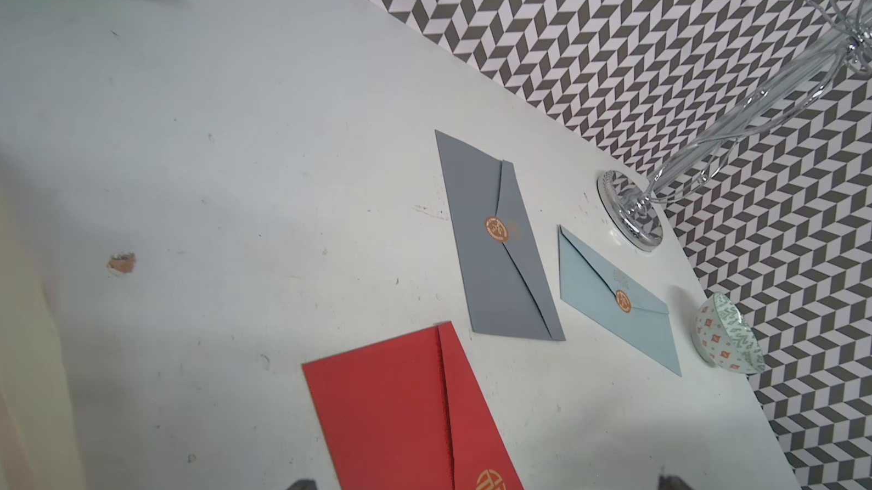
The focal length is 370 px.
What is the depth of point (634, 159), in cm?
77.0
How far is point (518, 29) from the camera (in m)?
0.517
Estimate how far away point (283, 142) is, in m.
0.279
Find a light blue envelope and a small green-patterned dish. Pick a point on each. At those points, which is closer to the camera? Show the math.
Light blue envelope: pixel (589, 277), depth ≈ 45.5 cm
Small green-patterned dish: pixel (724, 339), depth ≈ 50.3 cm
Depths: 45.5 < 50.3
Closer: light blue envelope
